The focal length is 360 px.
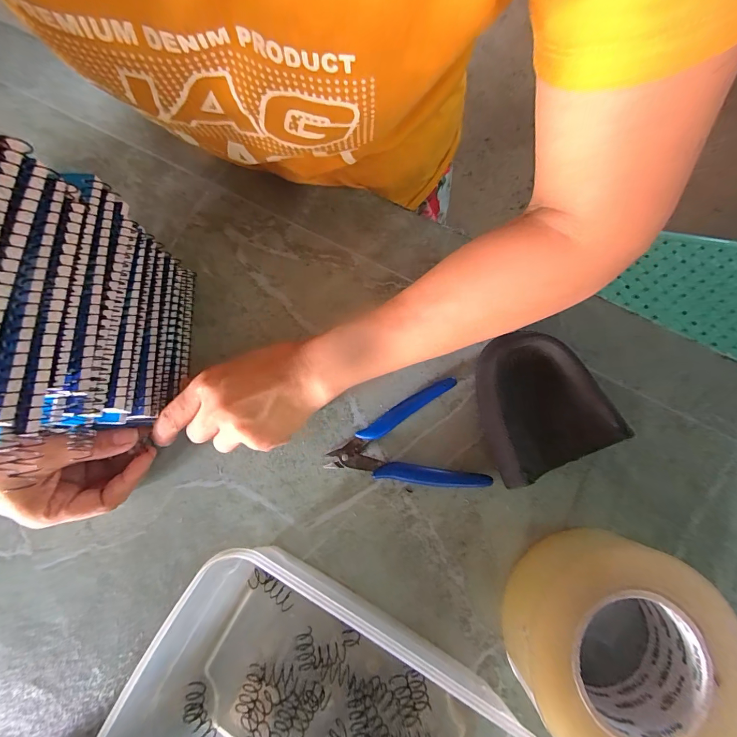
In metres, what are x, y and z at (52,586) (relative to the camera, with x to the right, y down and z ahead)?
(-0.246, 0.169, 0.279)

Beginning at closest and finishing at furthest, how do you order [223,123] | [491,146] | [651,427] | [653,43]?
[653,43]
[223,123]
[651,427]
[491,146]

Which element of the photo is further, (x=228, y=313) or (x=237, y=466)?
(x=228, y=313)

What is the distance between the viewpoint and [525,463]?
26.4 centimetres

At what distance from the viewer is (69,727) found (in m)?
0.26

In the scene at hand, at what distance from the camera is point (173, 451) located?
0.974ft

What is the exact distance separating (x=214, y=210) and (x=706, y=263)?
79.8 centimetres

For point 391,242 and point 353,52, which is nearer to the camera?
point 353,52

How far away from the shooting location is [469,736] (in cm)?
25.4

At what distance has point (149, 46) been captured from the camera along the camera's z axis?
6.91 inches

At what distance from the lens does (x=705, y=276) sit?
627 mm

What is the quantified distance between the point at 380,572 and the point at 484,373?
0.17 meters

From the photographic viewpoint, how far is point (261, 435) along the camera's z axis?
0.831 feet

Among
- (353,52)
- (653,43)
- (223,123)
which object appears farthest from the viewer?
(223,123)

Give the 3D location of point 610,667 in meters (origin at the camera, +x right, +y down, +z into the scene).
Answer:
(0.182, 0.224, 0.269)

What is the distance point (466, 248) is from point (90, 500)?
0.31 meters

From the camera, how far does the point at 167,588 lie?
0.28m

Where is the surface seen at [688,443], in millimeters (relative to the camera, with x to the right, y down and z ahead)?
(271, 63, 304)

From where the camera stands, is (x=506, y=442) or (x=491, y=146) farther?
(x=491, y=146)

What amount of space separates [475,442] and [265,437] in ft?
0.56

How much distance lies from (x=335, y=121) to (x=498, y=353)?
190mm

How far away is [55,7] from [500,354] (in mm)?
309

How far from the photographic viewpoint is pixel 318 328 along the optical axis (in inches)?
12.49
